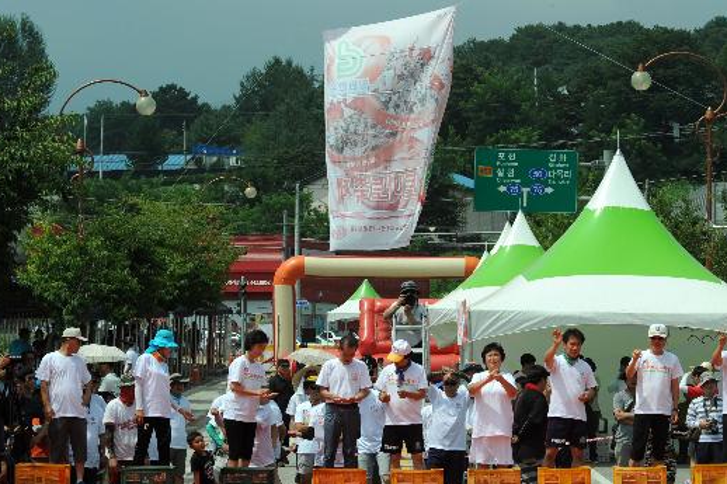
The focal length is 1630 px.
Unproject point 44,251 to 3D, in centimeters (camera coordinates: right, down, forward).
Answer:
(-735, 23, 3779)

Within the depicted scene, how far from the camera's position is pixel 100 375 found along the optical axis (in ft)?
77.9

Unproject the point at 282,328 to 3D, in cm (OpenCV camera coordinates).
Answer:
(-181, 195, 3656)

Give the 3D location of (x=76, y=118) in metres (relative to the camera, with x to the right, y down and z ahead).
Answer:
(-4.64, -2.00, 26.51)

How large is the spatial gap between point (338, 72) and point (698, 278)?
17.8 feet

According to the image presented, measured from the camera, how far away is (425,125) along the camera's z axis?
69.1 feet

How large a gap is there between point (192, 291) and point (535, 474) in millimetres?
33955

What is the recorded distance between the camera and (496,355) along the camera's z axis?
15670mm

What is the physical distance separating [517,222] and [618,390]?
14.2 metres

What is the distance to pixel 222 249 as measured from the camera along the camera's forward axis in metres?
53.8

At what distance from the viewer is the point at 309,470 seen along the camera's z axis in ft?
56.5

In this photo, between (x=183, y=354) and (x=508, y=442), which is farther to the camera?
(x=183, y=354)

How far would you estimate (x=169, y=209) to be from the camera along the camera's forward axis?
2083 inches

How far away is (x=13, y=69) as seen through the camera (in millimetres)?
34150

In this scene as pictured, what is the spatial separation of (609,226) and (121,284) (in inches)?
742

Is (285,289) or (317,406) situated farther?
(285,289)

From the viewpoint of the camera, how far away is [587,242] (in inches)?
877

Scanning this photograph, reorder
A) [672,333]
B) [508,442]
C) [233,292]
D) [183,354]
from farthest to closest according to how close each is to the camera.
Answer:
[233,292] > [183,354] > [672,333] > [508,442]

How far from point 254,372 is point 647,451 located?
4052 mm

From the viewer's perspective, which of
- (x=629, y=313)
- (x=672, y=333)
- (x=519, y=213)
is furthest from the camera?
(x=519, y=213)

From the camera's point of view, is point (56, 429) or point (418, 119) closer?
point (56, 429)

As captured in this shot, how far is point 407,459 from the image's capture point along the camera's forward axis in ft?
67.5

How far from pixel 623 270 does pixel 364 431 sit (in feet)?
19.9
